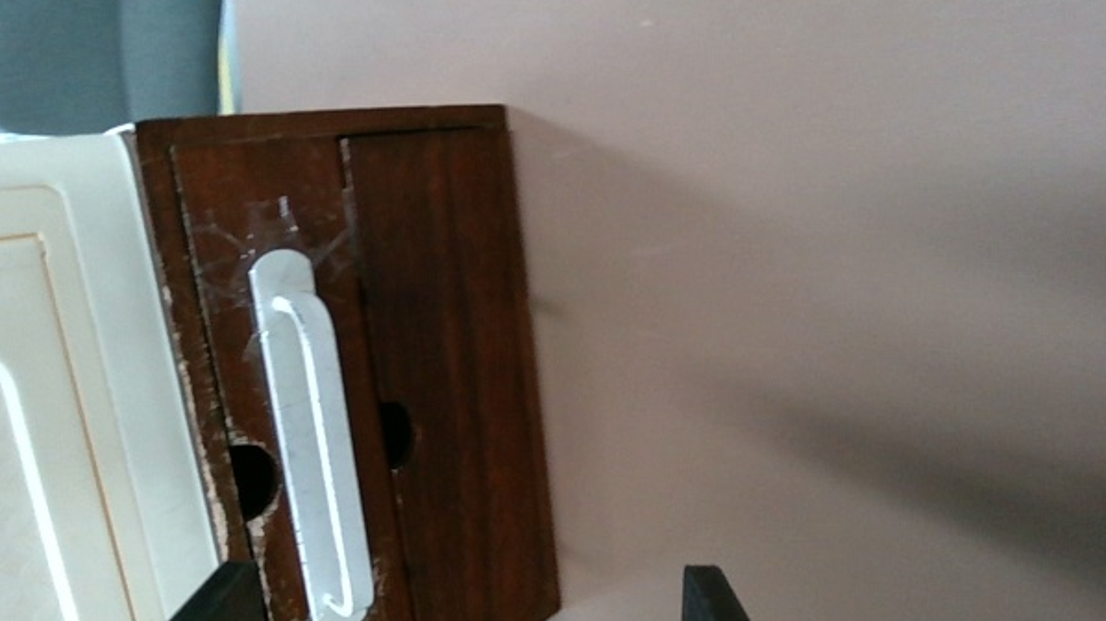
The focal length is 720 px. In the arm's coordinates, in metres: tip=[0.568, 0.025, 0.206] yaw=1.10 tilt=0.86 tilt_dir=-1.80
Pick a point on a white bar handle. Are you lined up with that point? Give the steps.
White bar handle: at (311, 448)
Spot straight below the gripper: (864, 317)
Error right in the image ≈ -0.190 m
Error up in the image ≈ -0.079 m
Image right, in the arm's axes = (cos(yaw), sin(yaw)) = (cos(1.10), sin(1.10)) = (0.454, 0.891)
Image up, in the arm's axes = (-sin(yaw), cos(yaw)) = (-0.891, 0.454)
Move = error right × image right + error up × image up = -0.190 × (0.454, 0.891) + (-0.079) × (-0.891, 0.454) = (-0.016, -0.205) m
New position = tip + move = (0.568, 0.025) + (-0.016, -0.205) = (0.552, -0.180) m
Distance to move = √((-0.016)² + (-0.205)²) = 0.206 m
Lined up (within 0.02 m)? 0.206 ≥ 0.02, so no
